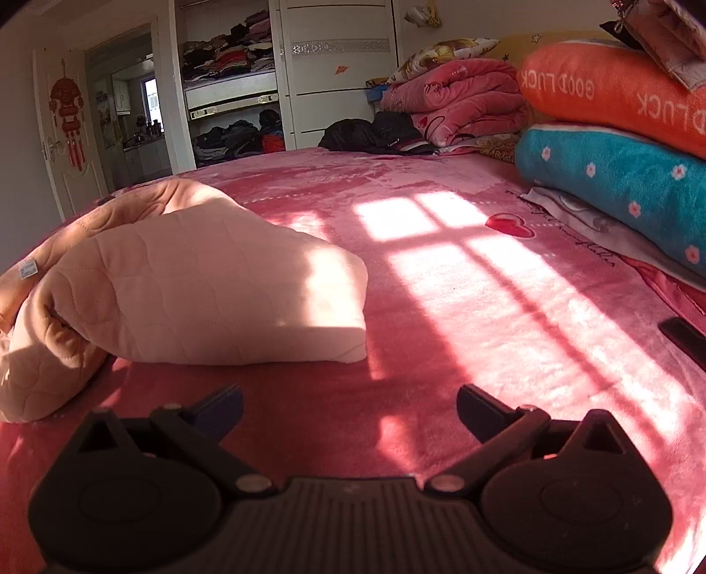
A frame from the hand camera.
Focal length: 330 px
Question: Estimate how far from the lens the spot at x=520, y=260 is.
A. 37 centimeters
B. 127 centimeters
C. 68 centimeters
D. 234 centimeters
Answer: A

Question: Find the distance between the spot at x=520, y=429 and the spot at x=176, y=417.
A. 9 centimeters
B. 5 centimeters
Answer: A

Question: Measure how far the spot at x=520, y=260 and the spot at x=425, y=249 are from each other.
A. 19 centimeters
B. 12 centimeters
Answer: B

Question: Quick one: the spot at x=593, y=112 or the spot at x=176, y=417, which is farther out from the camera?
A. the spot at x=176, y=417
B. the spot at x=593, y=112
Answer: B

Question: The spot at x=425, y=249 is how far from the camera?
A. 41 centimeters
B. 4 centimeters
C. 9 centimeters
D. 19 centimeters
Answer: A

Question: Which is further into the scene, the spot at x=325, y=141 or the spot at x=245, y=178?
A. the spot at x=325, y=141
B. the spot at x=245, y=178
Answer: A

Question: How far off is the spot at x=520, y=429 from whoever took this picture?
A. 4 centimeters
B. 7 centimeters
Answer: B

